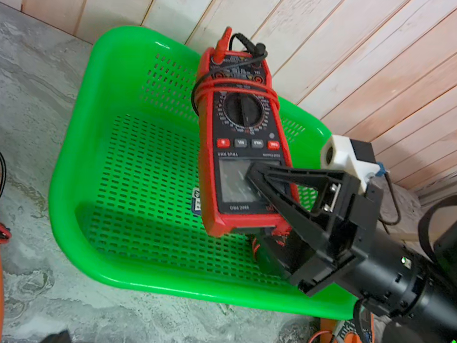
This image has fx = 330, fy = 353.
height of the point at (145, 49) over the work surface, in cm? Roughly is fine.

~9 cm

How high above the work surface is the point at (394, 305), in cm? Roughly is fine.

~21 cm

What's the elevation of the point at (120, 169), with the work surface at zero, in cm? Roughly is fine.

~0 cm

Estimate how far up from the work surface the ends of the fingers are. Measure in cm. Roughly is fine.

~26 cm

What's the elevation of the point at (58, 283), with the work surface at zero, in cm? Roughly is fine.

~0 cm

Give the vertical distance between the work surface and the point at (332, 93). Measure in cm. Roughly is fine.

~10 cm

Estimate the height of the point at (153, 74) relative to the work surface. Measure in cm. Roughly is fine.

~6 cm

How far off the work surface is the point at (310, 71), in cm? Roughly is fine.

~11 cm

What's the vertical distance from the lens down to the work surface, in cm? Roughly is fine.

~35 cm

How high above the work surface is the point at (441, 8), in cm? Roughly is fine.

~28 cm

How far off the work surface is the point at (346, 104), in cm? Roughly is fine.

~10 cm

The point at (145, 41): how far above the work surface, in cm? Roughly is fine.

~9 cm

